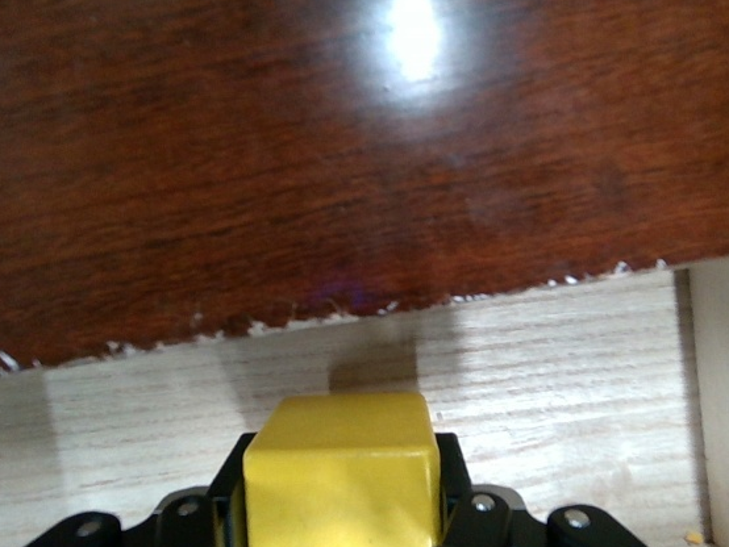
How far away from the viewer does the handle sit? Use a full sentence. I don't see any handle in this image.
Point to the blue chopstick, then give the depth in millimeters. I don't see a blue chopstick.
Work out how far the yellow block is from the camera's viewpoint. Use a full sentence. As far as I can tell, the yellow block is 127 mm from the camera.
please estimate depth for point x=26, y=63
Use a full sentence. From the lens, point x=26, y=63 is about 98 mm away.
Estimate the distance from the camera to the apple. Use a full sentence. I can't answer that: there isn't an apple in the photo.
